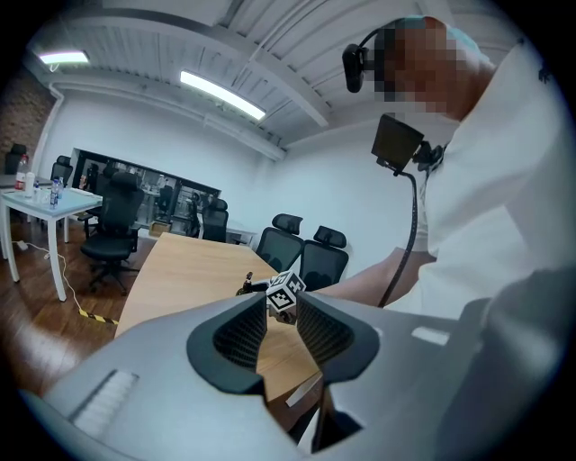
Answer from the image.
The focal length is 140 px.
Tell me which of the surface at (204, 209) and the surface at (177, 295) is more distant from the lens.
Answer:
The surface at (204, 209).
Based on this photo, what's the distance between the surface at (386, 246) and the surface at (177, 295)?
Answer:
1.22 m.
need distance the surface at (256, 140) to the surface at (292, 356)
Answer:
2.59 m.
